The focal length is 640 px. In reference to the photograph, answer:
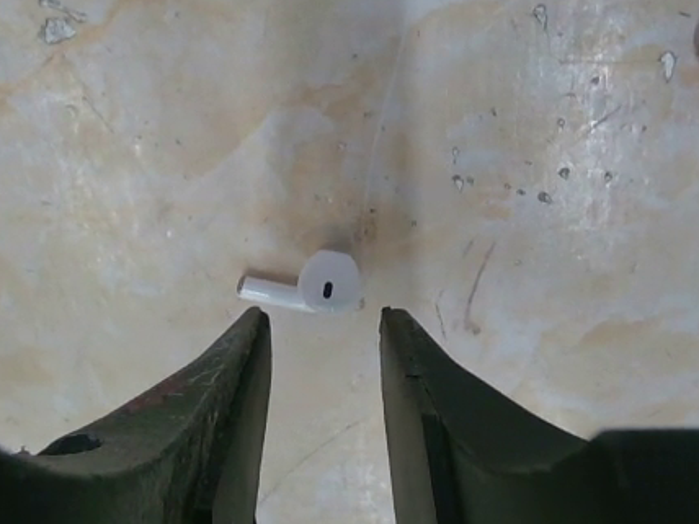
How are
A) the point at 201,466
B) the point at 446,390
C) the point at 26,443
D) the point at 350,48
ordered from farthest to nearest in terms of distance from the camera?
the point at 26,443 → the point at 350,48 → the point at 446,390 → the point at 201,466

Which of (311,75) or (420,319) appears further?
(420,319)

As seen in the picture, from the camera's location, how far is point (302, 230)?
165 mm

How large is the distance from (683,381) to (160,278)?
0.476 ft

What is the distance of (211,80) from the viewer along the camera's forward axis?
0.488ft

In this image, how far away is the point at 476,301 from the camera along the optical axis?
0.556 ft

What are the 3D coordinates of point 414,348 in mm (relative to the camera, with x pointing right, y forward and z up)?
(11, 114, -15)

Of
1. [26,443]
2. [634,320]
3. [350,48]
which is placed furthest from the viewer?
[26,443]

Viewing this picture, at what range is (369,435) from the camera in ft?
0.636

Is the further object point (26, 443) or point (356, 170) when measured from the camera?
point (26, 443)

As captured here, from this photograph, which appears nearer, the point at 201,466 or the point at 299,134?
the point at 201,466

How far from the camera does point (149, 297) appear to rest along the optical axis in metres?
0.179

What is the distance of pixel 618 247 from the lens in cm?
15.8

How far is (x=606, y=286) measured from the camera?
0.537 feet

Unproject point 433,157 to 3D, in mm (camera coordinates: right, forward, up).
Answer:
(20, 152, 25)

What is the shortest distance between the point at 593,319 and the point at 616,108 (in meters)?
0.056

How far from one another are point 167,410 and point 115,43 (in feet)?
0.322

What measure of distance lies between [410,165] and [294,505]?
0.398 ft

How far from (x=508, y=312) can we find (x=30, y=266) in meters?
0.132

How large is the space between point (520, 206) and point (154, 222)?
0.307 feet

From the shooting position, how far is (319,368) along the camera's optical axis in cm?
18.4

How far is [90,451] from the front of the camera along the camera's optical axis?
7.0cm

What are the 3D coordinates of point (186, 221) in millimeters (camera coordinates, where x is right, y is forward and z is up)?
(-42, 167, 11)
